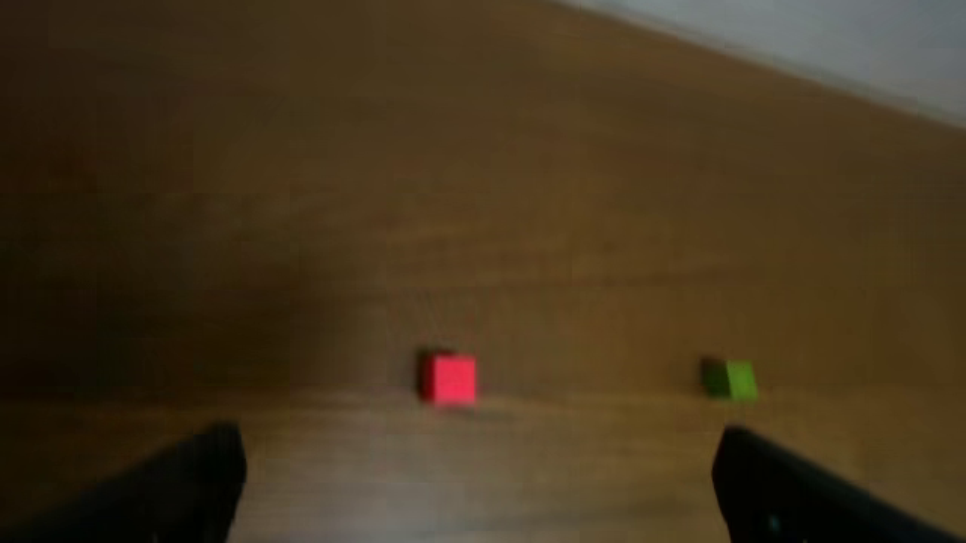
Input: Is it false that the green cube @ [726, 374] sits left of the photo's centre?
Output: yes
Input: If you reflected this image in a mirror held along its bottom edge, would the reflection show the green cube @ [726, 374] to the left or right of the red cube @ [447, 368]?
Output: right
